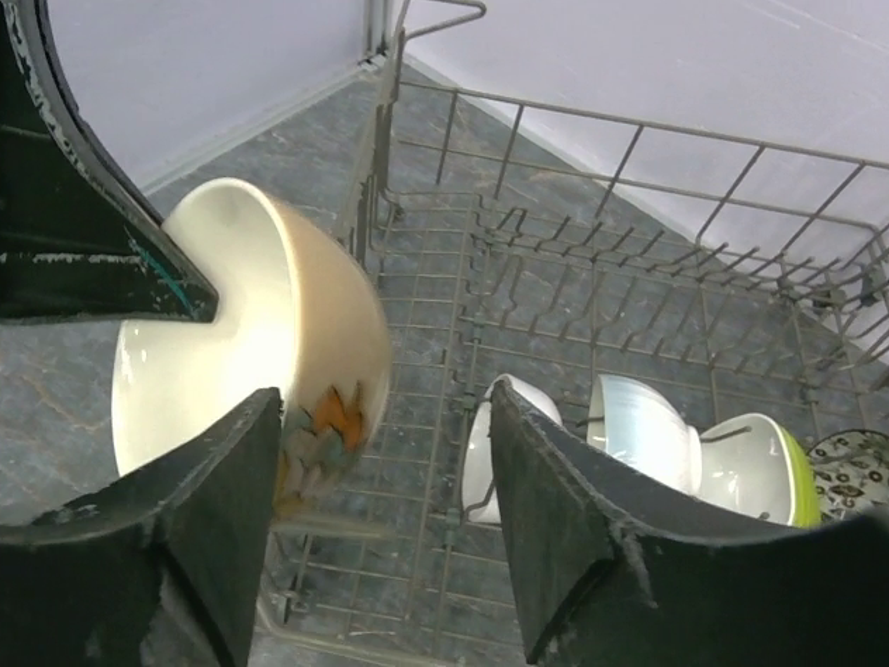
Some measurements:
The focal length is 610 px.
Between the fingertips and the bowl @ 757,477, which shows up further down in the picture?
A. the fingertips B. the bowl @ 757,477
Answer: B.
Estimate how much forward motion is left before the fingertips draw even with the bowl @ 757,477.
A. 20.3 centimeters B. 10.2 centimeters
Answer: B.
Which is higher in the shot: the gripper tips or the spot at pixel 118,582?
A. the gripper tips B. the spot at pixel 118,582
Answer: A.
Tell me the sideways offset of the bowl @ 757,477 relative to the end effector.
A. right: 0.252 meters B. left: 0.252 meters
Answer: A.
